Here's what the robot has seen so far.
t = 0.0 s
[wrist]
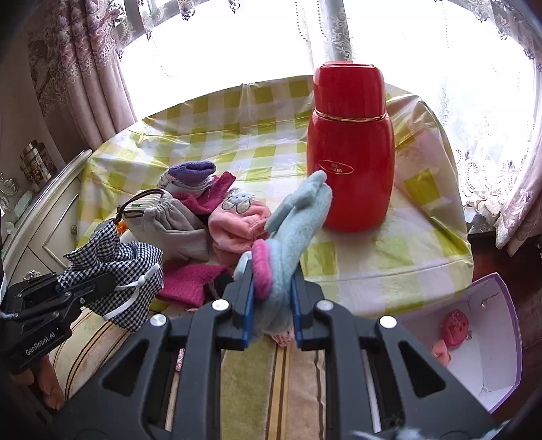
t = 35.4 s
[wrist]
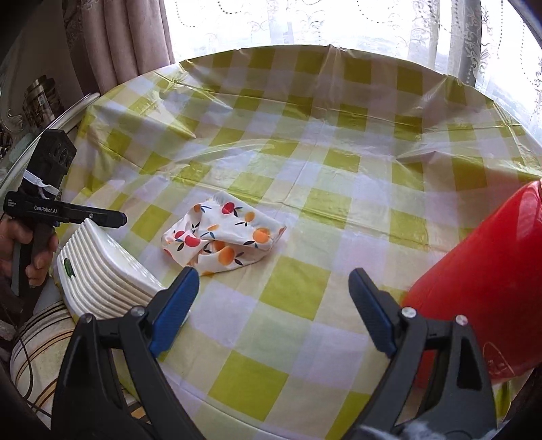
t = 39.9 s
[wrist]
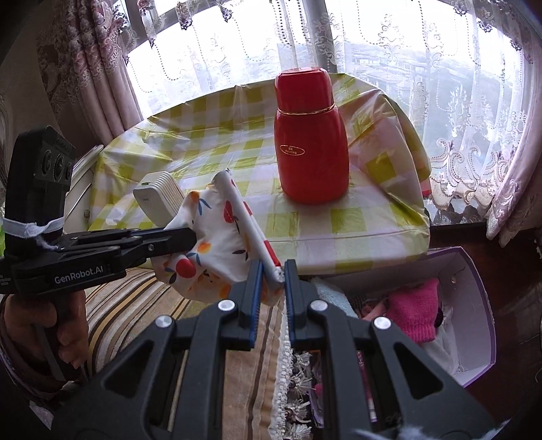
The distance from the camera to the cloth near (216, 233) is 15.9 cm.
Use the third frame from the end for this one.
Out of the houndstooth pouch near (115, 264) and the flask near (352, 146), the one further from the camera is the flask.
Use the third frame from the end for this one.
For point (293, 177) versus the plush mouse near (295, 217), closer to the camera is the plush mouse near (295, 217).
